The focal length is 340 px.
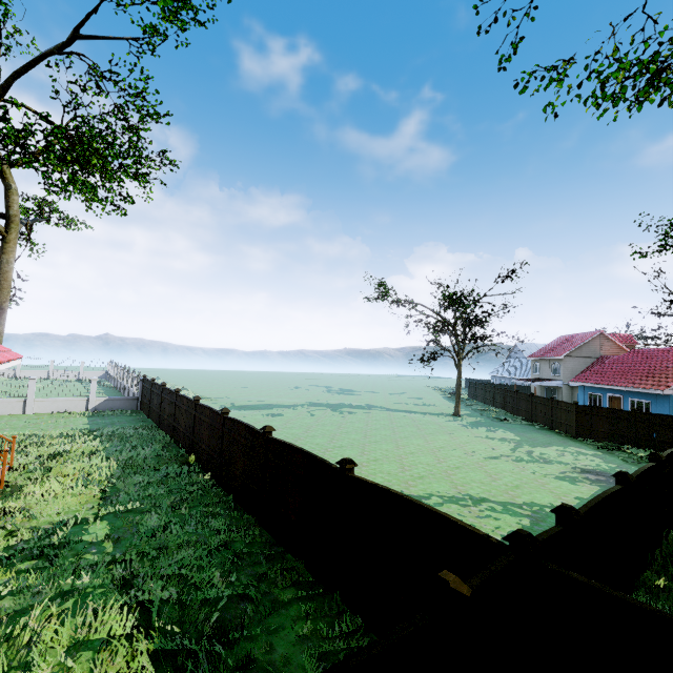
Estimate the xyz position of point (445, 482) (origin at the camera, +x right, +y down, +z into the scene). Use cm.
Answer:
(421, 563, 1301)

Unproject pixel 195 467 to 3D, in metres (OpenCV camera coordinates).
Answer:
(-5.42, 5.02, 12.91)

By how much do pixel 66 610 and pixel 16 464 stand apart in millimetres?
9513

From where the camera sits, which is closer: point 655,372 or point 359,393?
point 655,372

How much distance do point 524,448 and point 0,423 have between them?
29.1 m

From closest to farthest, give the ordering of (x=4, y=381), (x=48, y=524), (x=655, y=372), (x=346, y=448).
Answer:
(x=48, y=524) < (x=346, y=448) < (x=655, y=372) < (x=4, y=381)

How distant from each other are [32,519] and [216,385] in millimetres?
41615

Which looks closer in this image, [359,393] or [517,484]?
[517,484]

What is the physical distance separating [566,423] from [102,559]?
2761cm

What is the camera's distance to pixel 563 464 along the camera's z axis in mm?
16531

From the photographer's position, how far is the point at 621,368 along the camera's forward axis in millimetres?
28125

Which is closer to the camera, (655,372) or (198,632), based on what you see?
(198,632)

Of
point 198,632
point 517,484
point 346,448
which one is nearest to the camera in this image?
point 198,632

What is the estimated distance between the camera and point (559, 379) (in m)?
39.7

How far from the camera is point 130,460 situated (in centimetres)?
1334

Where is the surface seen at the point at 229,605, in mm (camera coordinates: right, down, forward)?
(-1902, 4788, 5996)

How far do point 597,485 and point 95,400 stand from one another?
2863cm

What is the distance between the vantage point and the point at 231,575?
6.79m

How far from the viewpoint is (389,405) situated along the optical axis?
3747 cm

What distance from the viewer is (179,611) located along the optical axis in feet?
18.2

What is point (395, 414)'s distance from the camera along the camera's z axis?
29.5 meters

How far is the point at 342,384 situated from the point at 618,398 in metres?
44.9

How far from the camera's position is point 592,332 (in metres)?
39.5
